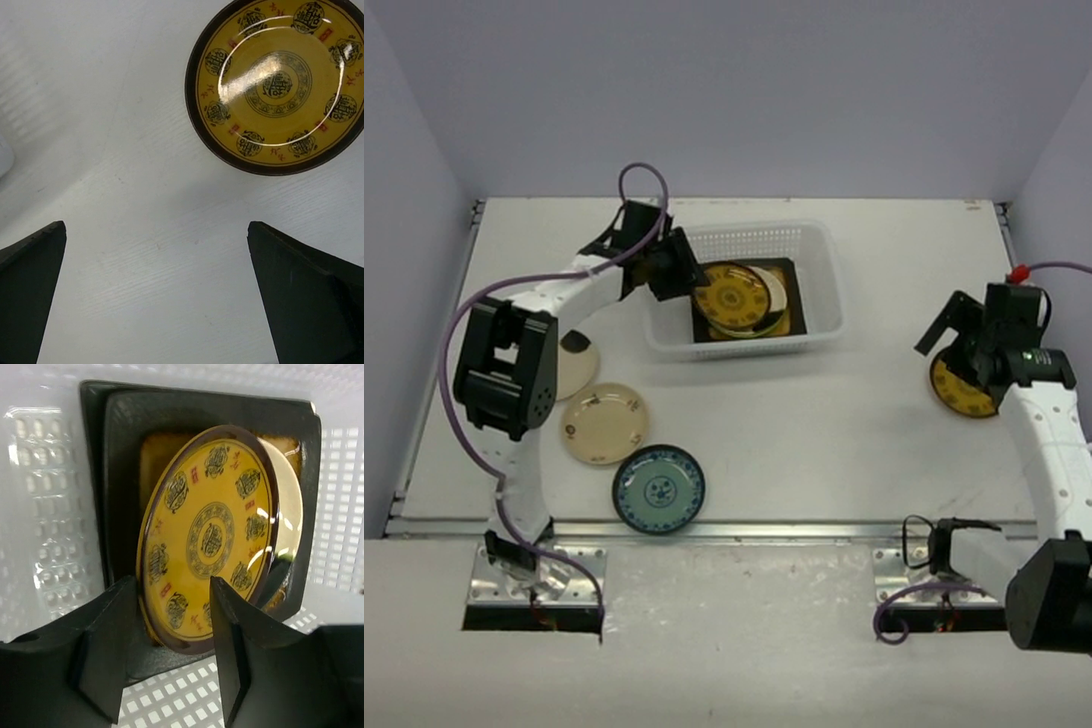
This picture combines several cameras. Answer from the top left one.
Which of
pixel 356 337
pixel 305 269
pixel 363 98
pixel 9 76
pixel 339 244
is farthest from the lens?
pixel 9 76

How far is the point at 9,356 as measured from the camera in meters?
0.090

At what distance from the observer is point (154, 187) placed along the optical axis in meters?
0.305

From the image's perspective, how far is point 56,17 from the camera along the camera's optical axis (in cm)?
29.6

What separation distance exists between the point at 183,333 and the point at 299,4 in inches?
12.78

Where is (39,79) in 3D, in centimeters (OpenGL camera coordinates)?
(-15.0, 10.7, -30.9)

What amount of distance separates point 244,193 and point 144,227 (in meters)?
0.106

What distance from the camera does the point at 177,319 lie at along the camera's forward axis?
0.324 meters

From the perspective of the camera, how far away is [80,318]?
1.138 feet

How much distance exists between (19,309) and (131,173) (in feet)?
0.710

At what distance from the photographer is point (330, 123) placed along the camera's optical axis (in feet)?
0.859

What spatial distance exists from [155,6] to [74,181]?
18.8 cm

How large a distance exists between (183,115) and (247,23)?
9.3cm

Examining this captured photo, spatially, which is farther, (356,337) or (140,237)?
(140,237)

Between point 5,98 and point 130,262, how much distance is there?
22.4cm

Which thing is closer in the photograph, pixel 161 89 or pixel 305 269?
pixel 305 269

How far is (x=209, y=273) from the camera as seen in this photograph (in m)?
0.309

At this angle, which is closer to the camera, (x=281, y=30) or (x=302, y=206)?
(x=281, y=30)

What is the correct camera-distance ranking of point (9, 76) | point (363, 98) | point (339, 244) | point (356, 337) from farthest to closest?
point (9, 76) > point (339, 244) > point (363, 98) > point (356, 337)

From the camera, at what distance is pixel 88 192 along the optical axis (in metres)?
0.319

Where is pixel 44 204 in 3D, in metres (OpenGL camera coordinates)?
(-0.154, -0.025, -0.332)

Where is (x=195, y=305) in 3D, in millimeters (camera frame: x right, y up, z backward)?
(13, -128, -318)

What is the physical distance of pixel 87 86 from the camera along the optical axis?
0.301 metres
